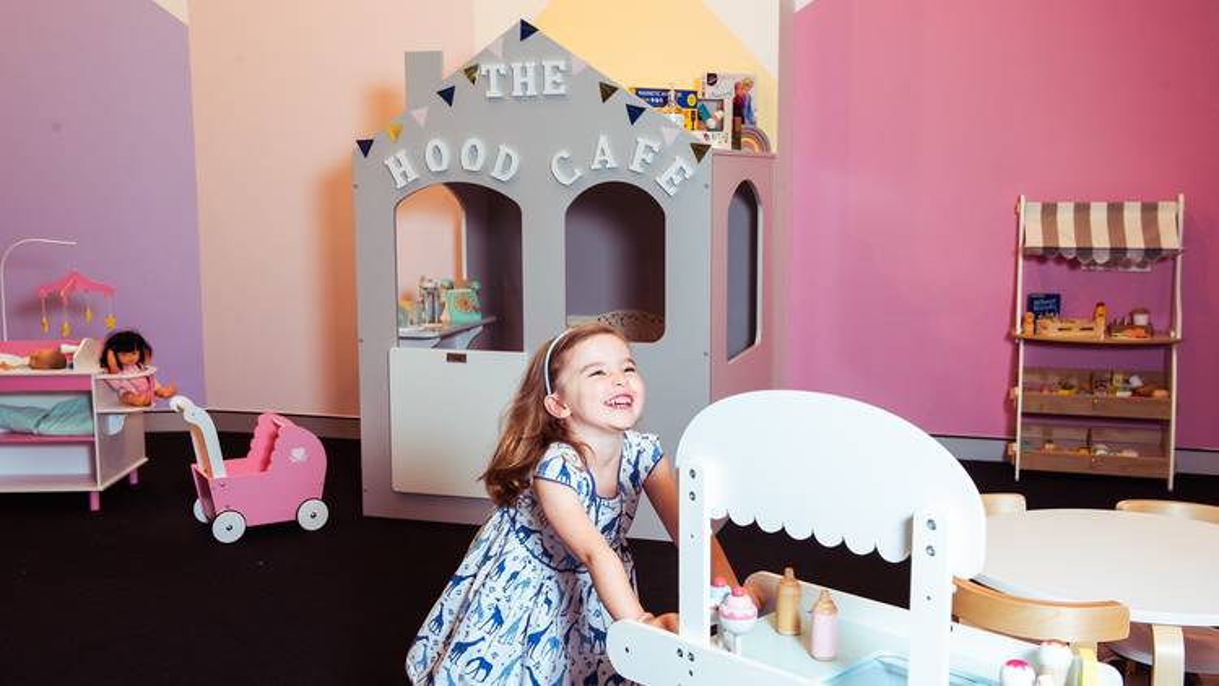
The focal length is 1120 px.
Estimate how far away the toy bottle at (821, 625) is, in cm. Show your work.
Edge pixels: (823, 589), (823, 661)
Actual size ≈ 10.7 cm
Apparent size = 661 − 589 = 72 px
Depth = focal length × actual size / apparent size = 1120 × 10.7 / 72 = 166.4 cm
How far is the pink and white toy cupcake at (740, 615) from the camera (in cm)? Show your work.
Edge pixels: (753, 597), (724, 647)
Actual size ≈ 8.2 cm
Apparent size = √((753 − 724)² + (647 − 597)²) = 58 px
Depth = focal length × actual size / apparent size = 1120 × 8.2 / 58 = 158.3 cm
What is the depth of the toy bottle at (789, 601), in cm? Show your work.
Edge pixels: (788, 567), (787, 635)
Actual size ≈ 10.8 cm
Apparent size = √((788 − 787)² + (635 − 567)²) = 68 px
Depth = focal length × actual size / apparent size = 1120 × 10.8 / 68 = 177.9 cm
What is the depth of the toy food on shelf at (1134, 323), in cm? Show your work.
Edge pixels: (1108, 330), (1154, 330)
Actual size ≈ 20.9 cm
Apparent size = 1154 − 1108 = 46 px
Depth = focal length × actual size / apparent size = 1120 × 20.9 / 46 = 508.9 cm
